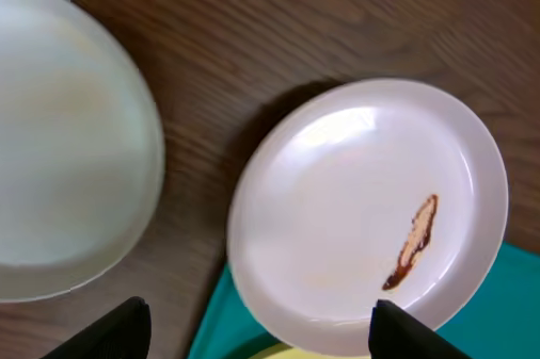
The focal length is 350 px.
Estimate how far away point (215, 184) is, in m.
0.246
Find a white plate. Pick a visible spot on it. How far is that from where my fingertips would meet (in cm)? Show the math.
Where the fingertips would meet: at (256, 315), depth: about 9.5 cm
White plate: at (382, 145), depth: about 23.1 cm
Ahead = object depth - fingertip depth = 23.1 - 9.5 = 13.6 cm
Right of the fingertips: about 8.3 cm
Down from the fingertips: about -6.5 cm
Total distance = sqrt(ahead^2 + right^2 + down^2) = sqrt(13.6^2 + 8.3^2 + (-6.5)^2) = 17.2 cm
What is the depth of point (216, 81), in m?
0.232
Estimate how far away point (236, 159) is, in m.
0.244
